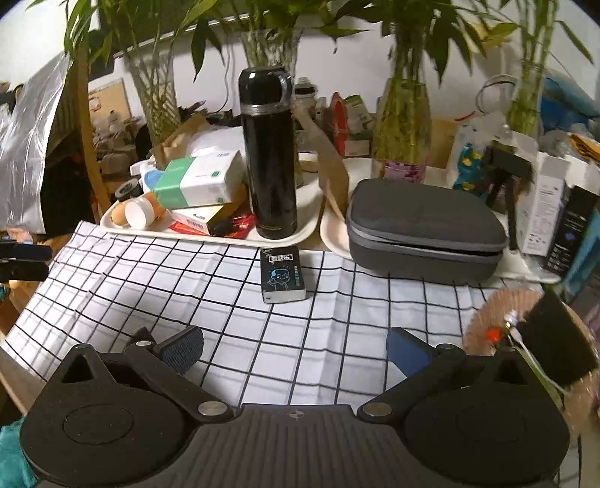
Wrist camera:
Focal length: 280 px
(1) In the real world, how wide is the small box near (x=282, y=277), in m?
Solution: ~0.050 m
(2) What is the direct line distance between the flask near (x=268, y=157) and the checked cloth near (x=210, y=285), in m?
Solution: ~0.183 m
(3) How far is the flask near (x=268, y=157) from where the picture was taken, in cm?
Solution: ~33.4 cm
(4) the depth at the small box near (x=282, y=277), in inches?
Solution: ~13.1 in
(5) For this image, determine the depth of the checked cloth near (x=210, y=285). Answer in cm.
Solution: ~36.5 cm
